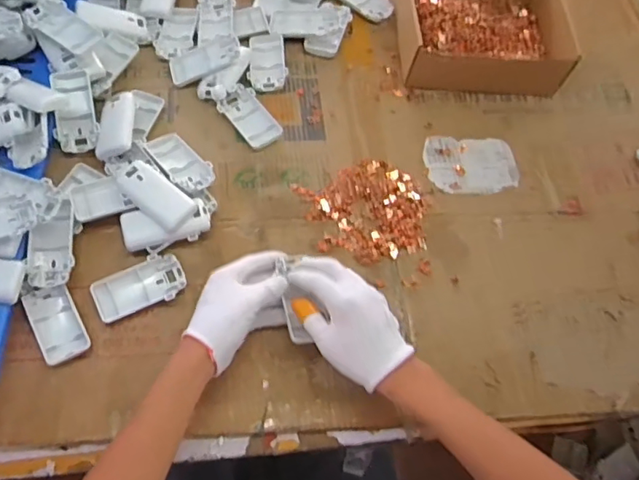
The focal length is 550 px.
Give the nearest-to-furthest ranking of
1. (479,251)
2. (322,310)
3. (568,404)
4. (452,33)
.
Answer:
1. (322,310)
2. (568,404)
3. (479,251)
4. (452,33)

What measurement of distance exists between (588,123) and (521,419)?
16.04 inches

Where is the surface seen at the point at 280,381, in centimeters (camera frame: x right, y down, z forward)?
(-4.1, 14.3, 55.0)

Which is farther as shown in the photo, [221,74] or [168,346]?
[221,74]

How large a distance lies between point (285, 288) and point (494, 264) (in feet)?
0.811

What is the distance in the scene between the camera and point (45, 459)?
0.484m

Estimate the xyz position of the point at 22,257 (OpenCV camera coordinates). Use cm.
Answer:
(-30.5, 1.7, 53.3)

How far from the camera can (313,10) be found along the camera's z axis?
0.748 meters

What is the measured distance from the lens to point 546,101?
74.8 centimetres

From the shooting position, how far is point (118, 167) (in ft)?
1.989

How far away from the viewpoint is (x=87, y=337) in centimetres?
52.6

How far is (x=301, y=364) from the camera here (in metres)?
0.562

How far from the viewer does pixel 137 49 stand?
668mm

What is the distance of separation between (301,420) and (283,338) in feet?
0.275

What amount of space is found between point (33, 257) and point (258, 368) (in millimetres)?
259

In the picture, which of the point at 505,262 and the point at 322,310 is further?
the point at 505,262

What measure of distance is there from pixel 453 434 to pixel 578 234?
31.1 cm

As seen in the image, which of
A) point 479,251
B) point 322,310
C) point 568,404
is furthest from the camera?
point 479,251

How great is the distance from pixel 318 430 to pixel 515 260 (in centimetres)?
29.6

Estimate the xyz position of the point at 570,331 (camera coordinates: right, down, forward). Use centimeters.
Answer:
(27.0, 10.0, 62.0)

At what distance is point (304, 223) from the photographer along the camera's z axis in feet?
2.057

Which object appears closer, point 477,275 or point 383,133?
point 477,275

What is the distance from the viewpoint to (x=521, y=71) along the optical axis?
0.727 meters
